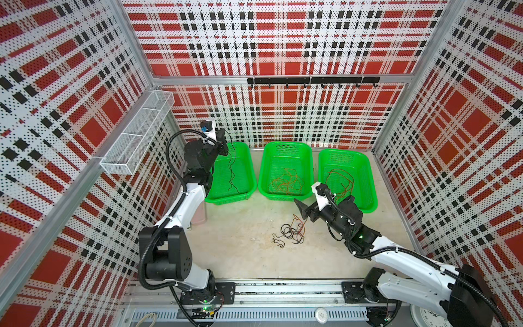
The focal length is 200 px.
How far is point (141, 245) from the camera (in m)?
0.431
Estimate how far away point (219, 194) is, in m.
1.034
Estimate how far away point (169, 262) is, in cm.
43.7
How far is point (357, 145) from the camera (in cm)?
124.8
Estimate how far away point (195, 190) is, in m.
0.578
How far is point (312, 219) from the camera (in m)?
0.680
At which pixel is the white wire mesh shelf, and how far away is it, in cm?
(143, 127), 79.8 cm
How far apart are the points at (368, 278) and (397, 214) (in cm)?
44.6
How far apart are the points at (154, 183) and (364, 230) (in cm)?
92.0
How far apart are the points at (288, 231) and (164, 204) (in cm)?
66.2
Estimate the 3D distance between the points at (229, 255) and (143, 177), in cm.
50.6
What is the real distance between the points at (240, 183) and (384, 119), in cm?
86.8
